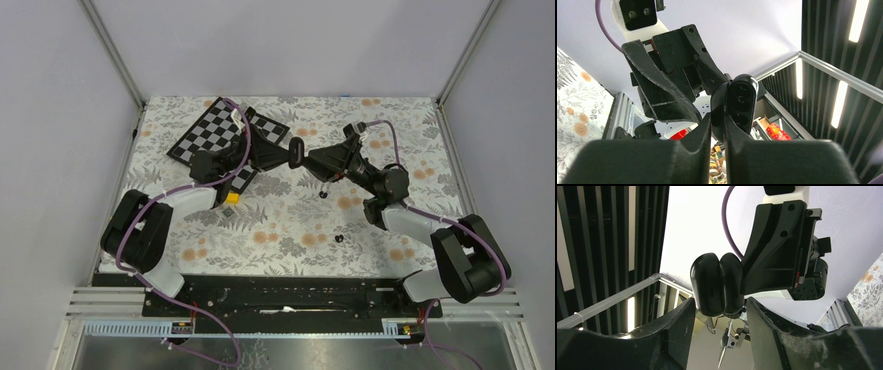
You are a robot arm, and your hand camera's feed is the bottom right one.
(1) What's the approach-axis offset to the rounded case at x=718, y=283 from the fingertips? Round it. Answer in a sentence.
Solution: Along the gripper's pointing direction, the rounded case at x=718, y=283 lies ahead of the fingertips by 1 cm.
